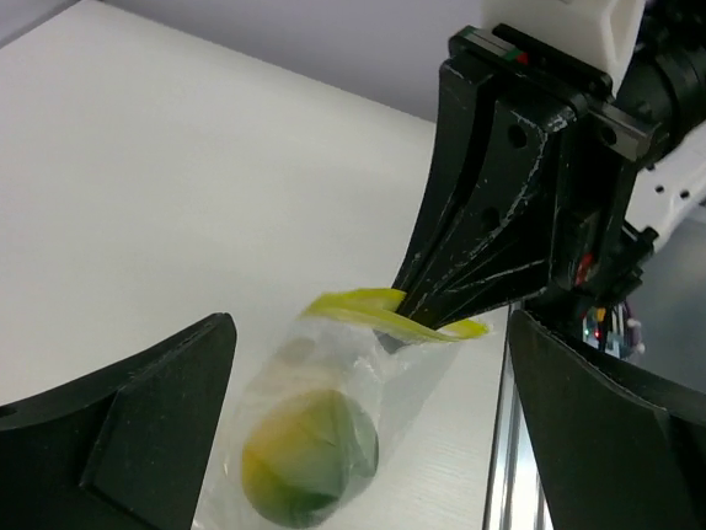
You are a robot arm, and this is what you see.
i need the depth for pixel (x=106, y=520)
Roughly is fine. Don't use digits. Eight centimetres
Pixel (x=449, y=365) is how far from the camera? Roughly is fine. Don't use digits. Forty-eight centimetres
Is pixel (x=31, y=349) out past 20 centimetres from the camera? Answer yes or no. Yes
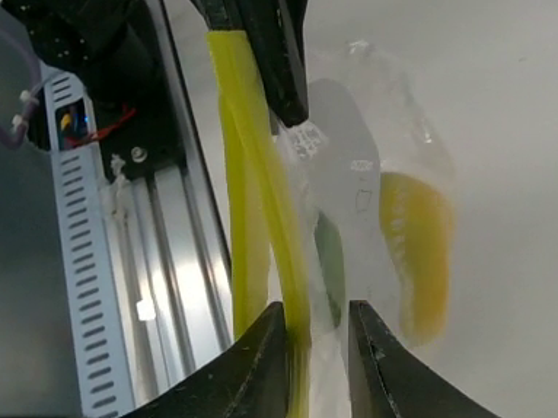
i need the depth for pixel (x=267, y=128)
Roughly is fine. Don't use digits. Twelve centimetres
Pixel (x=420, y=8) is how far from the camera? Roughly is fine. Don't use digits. Fifty centimetres
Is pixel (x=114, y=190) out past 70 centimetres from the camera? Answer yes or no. No
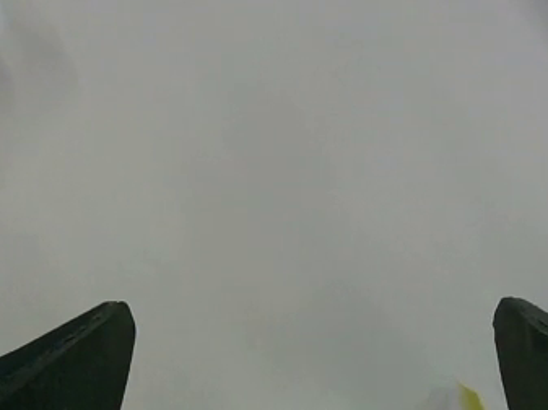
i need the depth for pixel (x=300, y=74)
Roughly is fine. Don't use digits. Fifty-nine centimetres
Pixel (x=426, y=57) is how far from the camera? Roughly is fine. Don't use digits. Sixty-five centimetres
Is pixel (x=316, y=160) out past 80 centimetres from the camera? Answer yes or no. No
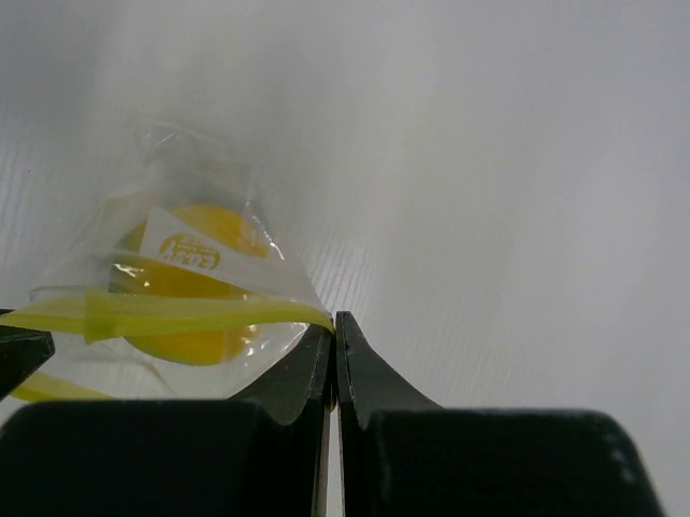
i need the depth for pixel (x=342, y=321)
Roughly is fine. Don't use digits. Thirteen centimetres
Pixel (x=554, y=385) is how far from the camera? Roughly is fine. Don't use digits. Thirty-two centimetres
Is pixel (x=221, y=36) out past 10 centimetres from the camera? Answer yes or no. Yes
